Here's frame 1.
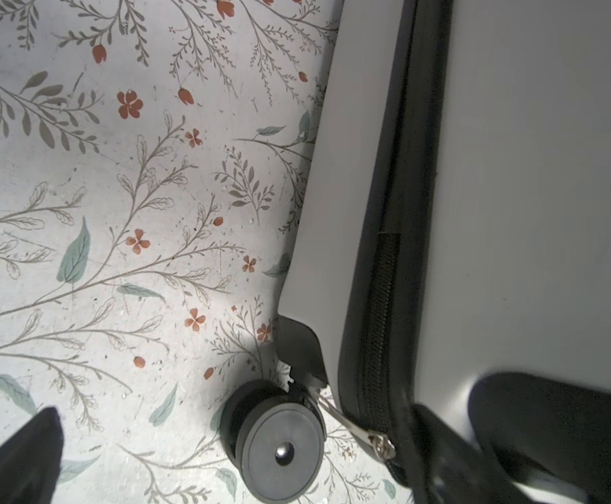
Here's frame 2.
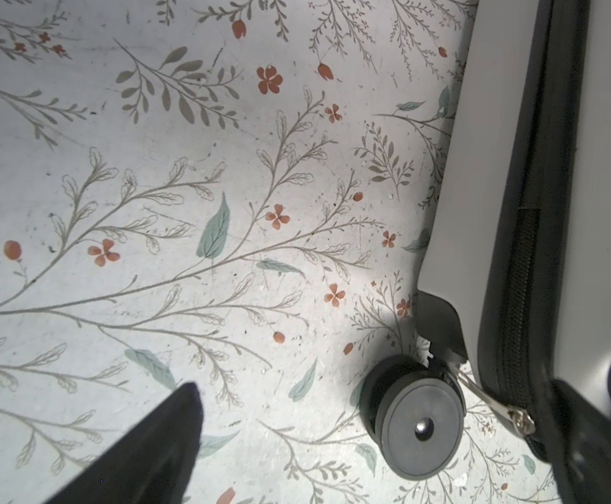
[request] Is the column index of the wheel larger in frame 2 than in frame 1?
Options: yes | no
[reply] yes
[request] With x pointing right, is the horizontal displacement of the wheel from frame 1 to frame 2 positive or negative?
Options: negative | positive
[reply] positive
